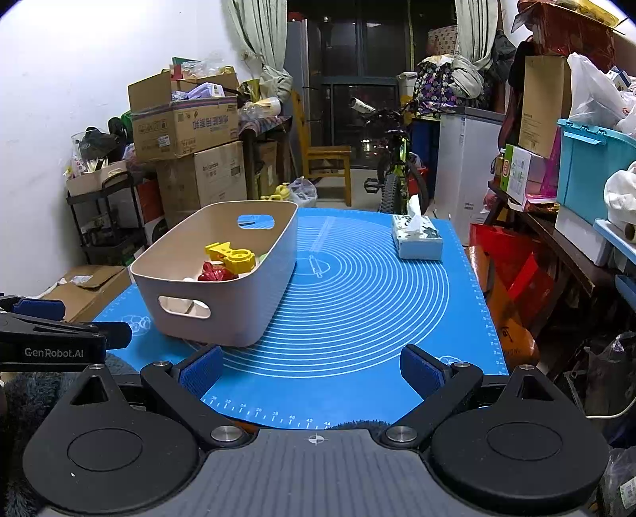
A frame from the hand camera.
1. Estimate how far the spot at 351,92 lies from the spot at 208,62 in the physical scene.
About 72.3 in.
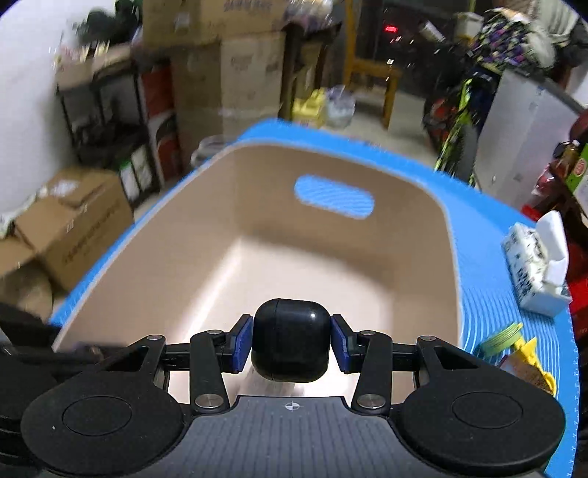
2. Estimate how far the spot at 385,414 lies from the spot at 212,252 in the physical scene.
About 9.4 in.
